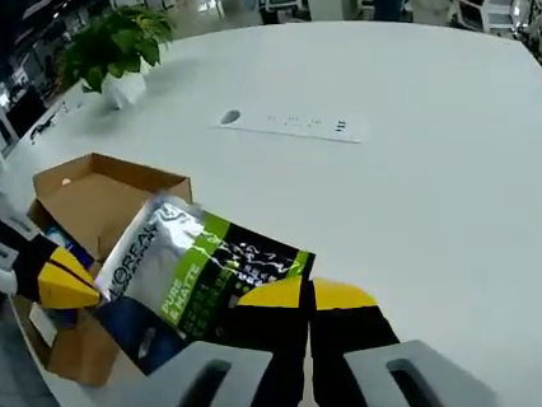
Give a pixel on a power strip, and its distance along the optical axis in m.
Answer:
(281, 124), 0.431 m

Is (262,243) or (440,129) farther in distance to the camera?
(440,129)

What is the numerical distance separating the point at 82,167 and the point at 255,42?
645 millimetres

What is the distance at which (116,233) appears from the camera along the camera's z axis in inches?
11.54

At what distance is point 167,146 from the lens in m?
0.483

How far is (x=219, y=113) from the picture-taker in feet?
1.655

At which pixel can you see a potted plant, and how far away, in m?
(116, 51), 0.533 m

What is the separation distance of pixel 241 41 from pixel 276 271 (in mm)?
893

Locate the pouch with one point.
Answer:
(200,267)

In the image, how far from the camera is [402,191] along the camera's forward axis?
29.0cm

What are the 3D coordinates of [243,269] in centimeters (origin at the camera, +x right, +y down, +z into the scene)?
(-1.6, 3.7, 14.7)

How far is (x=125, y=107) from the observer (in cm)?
69.9

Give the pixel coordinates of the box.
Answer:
[90,201]

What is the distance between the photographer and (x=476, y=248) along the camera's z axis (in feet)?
0.714

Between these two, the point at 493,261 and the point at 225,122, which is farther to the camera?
the point at 225,122

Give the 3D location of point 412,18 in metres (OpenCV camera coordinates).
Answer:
(1.418, -1.864, 1.963)

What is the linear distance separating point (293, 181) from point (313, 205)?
0.049 meters

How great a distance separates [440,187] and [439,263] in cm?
10.1

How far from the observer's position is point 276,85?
521 mm

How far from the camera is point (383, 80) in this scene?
443mm

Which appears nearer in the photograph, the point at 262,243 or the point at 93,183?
the point at 262,243
